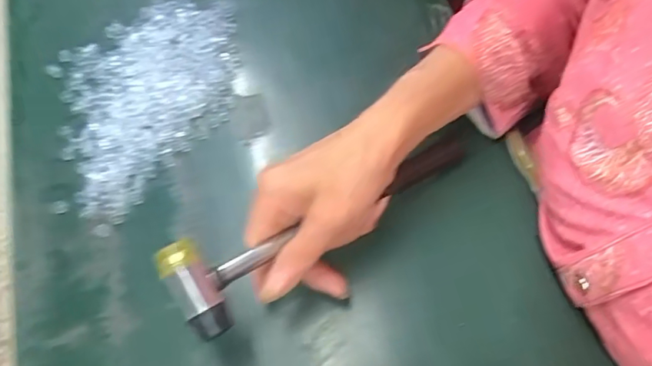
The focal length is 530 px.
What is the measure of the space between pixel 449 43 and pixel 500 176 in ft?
0.374

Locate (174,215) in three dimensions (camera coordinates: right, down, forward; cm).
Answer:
(-12.0, 2.6, 42.9)

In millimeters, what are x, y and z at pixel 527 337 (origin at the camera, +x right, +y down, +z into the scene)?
(140, 107, 363)

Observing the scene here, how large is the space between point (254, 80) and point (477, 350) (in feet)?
0.963

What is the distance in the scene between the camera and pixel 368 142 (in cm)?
32.8

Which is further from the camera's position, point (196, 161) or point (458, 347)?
point (196, 161)

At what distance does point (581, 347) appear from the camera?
35.3 centimetres

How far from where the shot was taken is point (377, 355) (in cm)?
36.4

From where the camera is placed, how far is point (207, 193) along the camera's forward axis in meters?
0.435

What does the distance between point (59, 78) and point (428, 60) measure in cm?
34.0

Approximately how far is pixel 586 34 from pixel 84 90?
1.359ft

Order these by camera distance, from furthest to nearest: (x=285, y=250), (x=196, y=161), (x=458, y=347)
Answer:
1. (x=196, y=161)
2. (x=458, y=347)
3. (x=285, y=250)

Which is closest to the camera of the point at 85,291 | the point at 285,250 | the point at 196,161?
the point at 285,250

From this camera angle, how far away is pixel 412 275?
38.4 centimetres

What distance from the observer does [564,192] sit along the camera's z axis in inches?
13.16

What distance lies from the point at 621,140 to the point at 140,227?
1.122 ft

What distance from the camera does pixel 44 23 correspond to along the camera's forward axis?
524mm

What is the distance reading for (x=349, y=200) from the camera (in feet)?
1.069

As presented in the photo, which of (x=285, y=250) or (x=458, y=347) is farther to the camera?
(x=458, y=347)

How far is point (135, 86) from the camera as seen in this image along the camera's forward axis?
0.467 m

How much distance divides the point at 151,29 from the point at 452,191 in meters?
0.314

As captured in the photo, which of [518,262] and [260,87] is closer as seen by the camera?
[518,262]

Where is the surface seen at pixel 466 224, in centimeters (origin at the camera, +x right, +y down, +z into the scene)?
(10.6, 3.1, 39.6)
